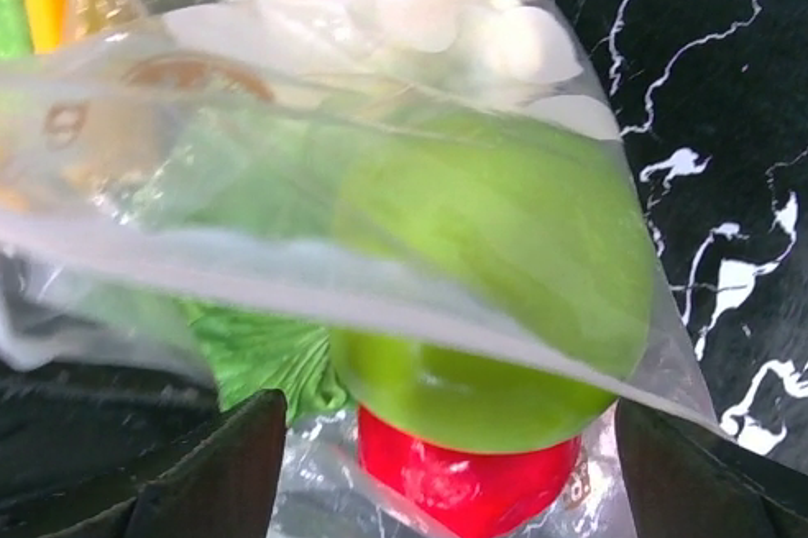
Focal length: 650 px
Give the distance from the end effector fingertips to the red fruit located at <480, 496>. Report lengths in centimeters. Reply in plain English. The separation between the fingertips and the red fruit located at <480, 496> measures 5.0 cm.
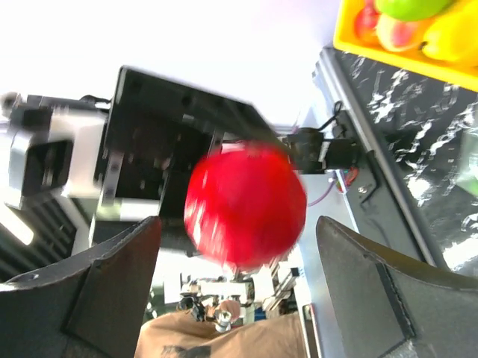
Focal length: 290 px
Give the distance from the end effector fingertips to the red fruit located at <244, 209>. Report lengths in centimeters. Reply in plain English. The separation between the fingertips and the red fruit located at <244, 209> measures 0.7 cm.
